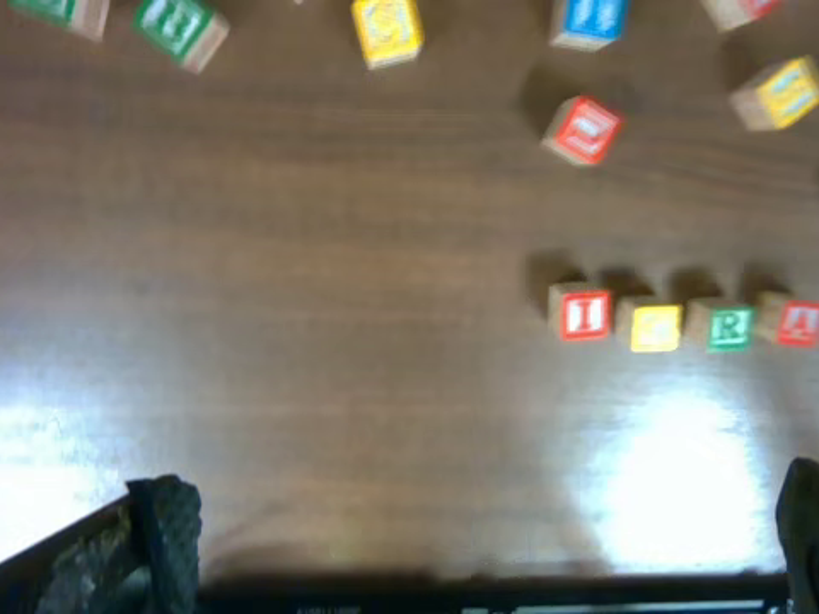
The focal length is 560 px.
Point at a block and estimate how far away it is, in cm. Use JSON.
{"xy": [784, 92], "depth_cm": 33.2}
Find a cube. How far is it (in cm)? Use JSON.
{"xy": [582, 130], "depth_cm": 32.4}
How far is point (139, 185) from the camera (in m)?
0.330
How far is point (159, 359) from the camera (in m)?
0.358
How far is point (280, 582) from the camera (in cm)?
42.4
